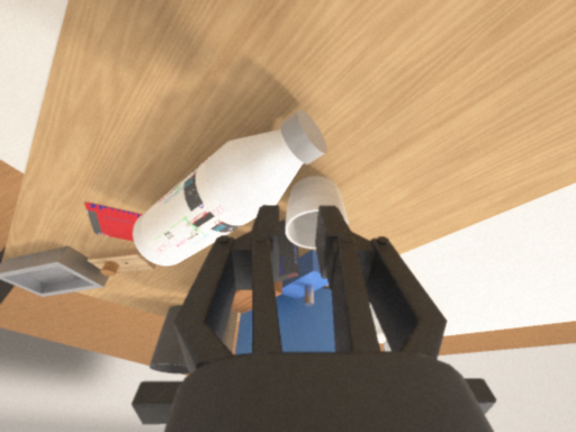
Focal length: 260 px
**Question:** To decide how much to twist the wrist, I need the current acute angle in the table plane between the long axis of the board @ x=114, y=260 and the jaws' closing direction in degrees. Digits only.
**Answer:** 14

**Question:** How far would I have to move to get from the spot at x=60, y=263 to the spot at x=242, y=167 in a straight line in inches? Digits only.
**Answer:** 11.0

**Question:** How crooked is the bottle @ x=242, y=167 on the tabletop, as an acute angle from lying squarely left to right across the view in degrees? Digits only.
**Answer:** 40

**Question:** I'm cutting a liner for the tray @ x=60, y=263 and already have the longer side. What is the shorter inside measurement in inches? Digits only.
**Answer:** 1.9

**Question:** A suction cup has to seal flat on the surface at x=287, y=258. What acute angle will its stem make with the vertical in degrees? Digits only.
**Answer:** 90

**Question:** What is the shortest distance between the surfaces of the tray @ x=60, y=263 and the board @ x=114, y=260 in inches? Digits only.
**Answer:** 0.3

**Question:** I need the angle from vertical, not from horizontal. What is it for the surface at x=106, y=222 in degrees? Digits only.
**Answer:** 90

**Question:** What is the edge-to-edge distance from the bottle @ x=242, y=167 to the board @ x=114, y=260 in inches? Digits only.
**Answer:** 3.2

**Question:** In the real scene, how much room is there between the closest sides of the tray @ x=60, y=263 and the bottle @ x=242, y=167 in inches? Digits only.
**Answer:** 5.8

